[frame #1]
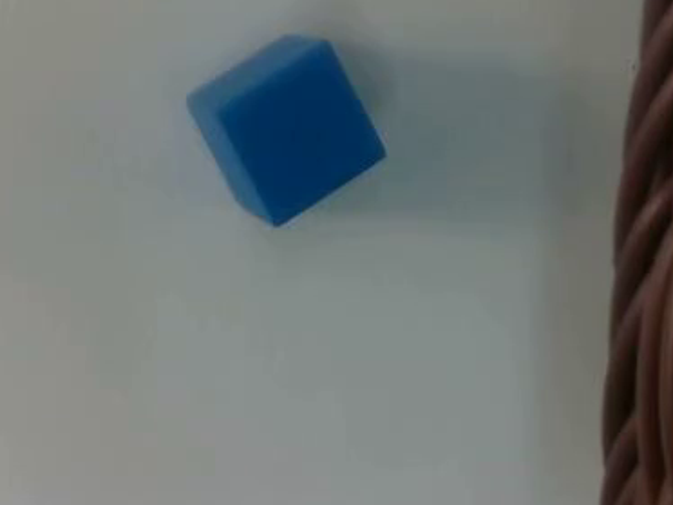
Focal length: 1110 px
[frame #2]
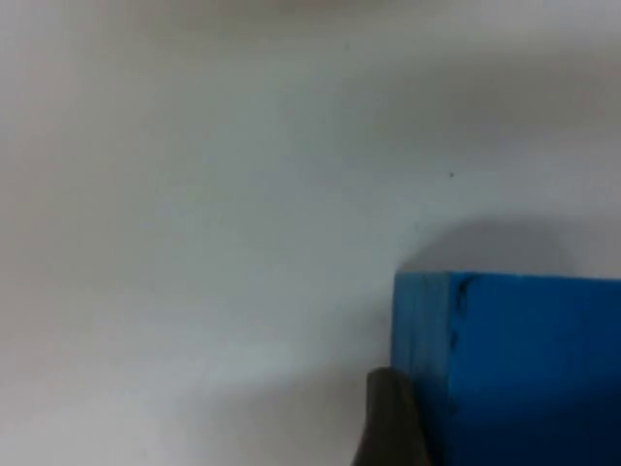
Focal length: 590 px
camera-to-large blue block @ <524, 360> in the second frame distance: 0.090 m
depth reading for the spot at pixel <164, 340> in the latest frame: 0.138 m
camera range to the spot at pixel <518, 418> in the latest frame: 0.089 m
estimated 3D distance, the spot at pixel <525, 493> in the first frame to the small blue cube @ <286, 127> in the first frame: 0.132 m
